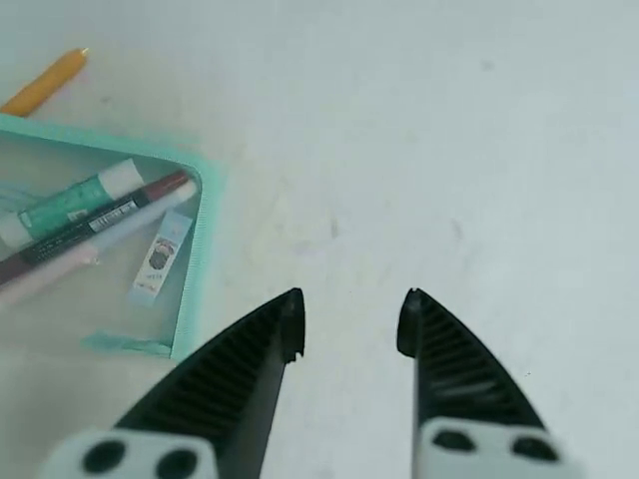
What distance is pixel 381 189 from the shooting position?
0.30 metres

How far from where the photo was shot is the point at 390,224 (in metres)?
0.30

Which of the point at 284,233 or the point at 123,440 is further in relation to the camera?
the point at 284,233

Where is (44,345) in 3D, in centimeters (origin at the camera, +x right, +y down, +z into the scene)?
(-16.9, 7.1, 28.6)

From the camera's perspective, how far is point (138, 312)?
0.942ft

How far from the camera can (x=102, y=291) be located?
0.29 meters

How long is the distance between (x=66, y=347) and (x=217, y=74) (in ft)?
0.66

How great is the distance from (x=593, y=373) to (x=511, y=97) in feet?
0.65

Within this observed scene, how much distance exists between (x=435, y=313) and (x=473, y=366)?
0.02 m

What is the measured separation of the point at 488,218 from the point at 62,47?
0.30 metres

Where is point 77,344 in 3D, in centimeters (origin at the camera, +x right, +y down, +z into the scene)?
(-14.9, 7.1, 28.7)

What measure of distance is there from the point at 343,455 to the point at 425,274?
0.425 ft

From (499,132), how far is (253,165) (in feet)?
0.56

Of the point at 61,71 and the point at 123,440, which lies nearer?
the point at 123,440

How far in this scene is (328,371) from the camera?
298mm

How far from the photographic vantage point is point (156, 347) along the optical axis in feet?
0.94

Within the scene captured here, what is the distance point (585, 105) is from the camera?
0.32 meters

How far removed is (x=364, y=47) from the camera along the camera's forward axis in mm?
308

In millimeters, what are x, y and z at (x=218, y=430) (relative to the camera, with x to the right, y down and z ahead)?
(-17, 36, 83)

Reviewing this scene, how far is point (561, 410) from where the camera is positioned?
1.014 ft

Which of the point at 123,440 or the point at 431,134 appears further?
the point at 431,134
